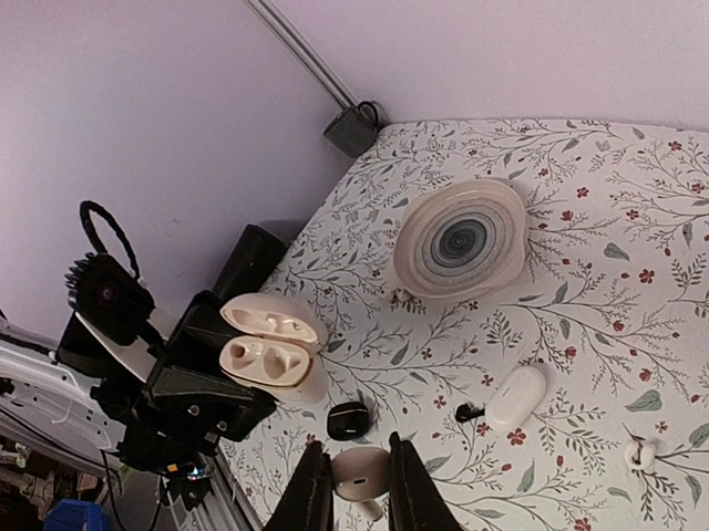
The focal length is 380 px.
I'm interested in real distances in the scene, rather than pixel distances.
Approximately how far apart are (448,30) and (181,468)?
0.803 meters

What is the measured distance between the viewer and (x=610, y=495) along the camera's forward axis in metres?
0.214

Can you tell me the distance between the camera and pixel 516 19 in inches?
15.45

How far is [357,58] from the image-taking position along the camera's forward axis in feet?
2.200

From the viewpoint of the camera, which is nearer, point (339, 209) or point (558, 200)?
point (558, 200)

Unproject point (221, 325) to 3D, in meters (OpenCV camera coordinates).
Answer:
(-0.079, 0.036, 0.209)

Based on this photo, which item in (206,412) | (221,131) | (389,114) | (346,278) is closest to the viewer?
(206,412)

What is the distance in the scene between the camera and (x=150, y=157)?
2.021 feet

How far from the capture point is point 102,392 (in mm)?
290

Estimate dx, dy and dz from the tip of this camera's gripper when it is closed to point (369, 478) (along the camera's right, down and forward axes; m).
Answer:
(0.002, -0.001, -0.014)

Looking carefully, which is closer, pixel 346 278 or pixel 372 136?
pixel 346 278

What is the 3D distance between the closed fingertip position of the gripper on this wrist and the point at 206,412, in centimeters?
14.6

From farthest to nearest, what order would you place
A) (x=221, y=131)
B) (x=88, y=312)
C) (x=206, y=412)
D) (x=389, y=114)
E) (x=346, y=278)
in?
1. (x=389, y=114)
2. (x=221, y=131)
3. (x=346, y=278)
4. (x=206, y=412)
5. (x=88, y=312)

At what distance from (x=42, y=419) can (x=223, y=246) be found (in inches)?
22.34

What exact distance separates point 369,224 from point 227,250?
12.50 inches

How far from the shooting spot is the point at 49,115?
479 millimetres

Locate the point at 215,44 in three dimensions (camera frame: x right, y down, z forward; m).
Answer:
(-0.277, -0.431, 0.626)

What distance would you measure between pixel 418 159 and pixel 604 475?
1.845 ft

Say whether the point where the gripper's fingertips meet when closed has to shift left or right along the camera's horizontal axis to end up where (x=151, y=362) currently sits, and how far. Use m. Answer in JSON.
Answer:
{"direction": "left", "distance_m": 0.134}

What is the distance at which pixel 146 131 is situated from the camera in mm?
598

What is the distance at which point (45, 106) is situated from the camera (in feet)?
1.542

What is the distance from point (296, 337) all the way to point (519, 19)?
0.482m

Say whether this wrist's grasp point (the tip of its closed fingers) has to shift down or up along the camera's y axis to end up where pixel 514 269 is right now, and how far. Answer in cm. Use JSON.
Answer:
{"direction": "up", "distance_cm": 4.6}

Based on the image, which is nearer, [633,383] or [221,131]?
[633,383]

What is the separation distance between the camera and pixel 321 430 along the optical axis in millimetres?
437

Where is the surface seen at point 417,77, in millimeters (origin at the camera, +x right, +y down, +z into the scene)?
(111, -336, 624)

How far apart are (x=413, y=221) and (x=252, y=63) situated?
18.97 inches
